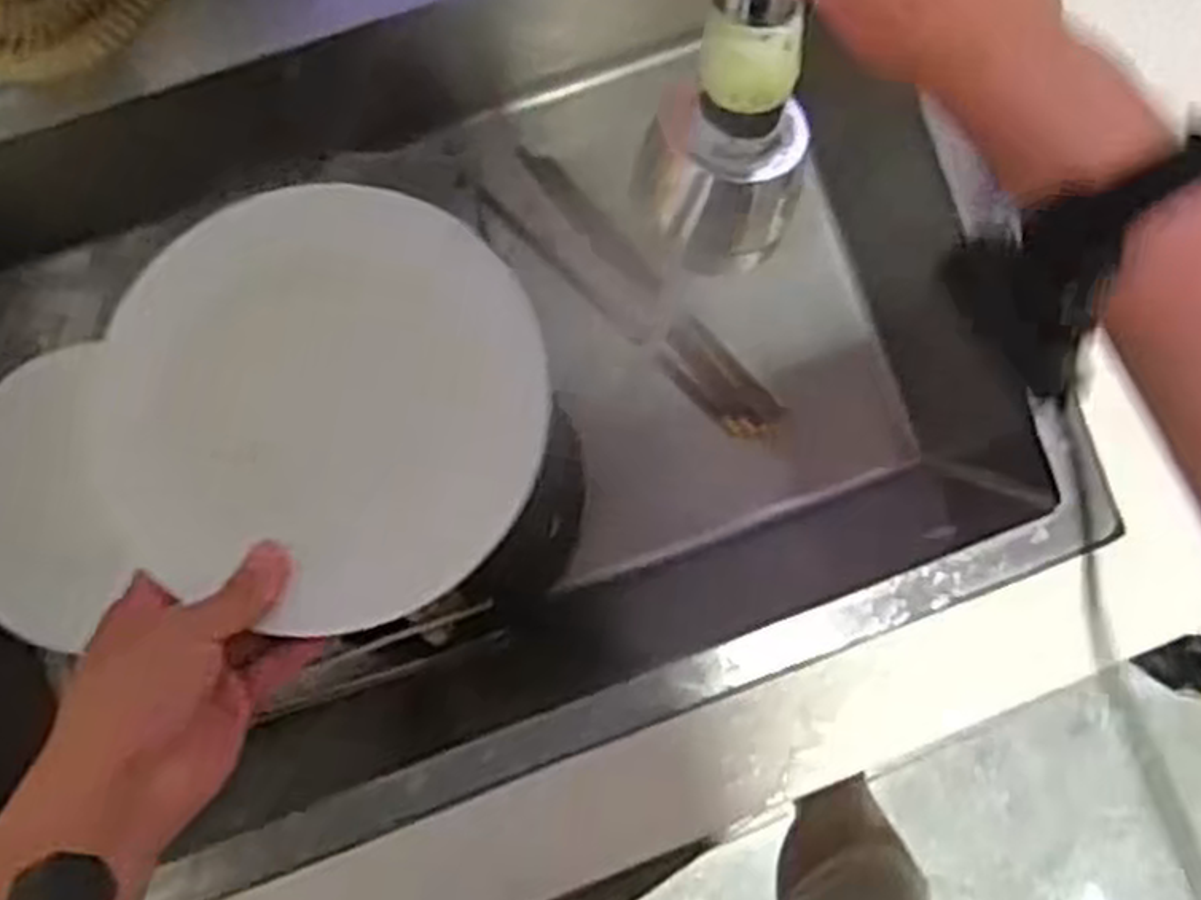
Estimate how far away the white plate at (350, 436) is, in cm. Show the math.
Opposite edges: (91, 407), (555, 407)
Real size: about 22.6 cm
Apparent size = 555 - 91 = 464 px
Focal length: about 1210 px
Depth = focal length * real size / apparent size = 1210 * 22.6 / 464 = 58.9 cm
